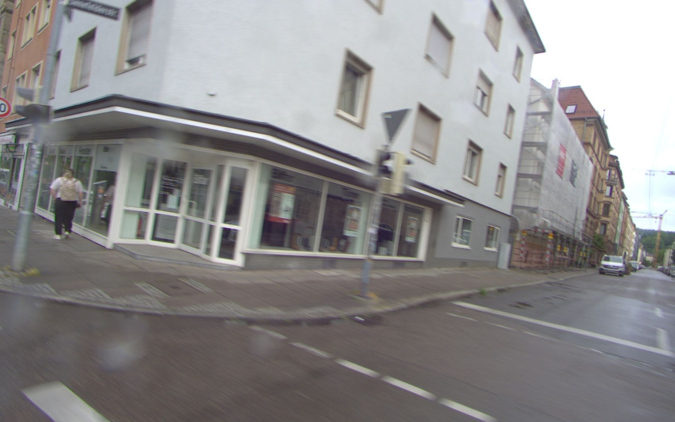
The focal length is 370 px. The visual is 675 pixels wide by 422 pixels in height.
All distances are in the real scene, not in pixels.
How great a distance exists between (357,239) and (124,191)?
6202 mm

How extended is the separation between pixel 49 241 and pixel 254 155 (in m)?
5.14

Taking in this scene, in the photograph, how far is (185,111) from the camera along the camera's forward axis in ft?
22.1

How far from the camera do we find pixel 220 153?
7.64 meters

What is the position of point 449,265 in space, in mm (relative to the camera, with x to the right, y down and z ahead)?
(4876, 2277, 15824)

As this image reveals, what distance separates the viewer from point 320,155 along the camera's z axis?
26.4 ft

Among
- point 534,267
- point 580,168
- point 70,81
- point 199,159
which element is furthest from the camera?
point 580,168

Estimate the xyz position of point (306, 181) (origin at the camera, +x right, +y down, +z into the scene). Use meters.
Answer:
(-0.75, -0.68, 8.91)

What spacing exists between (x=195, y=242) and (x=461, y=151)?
11.3 m

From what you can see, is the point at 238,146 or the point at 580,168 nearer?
the point at 238,146

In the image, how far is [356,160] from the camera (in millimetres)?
9005

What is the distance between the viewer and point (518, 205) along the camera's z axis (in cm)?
2342

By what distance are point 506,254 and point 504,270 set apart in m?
1.57

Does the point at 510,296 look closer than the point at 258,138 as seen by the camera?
No

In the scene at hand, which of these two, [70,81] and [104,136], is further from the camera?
[70,81]

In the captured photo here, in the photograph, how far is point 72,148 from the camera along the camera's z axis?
10.8 m

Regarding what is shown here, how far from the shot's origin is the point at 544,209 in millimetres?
23258

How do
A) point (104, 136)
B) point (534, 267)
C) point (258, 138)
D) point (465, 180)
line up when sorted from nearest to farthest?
point (258, 138), point (104, 136), point (465, 180), point (534, 267)

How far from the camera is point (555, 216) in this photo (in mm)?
26521

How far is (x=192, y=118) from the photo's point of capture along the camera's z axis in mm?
6709

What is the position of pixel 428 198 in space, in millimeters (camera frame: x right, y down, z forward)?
(3344, -430, 13484)

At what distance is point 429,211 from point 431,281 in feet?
11.3

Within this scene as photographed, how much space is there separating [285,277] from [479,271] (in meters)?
11.2
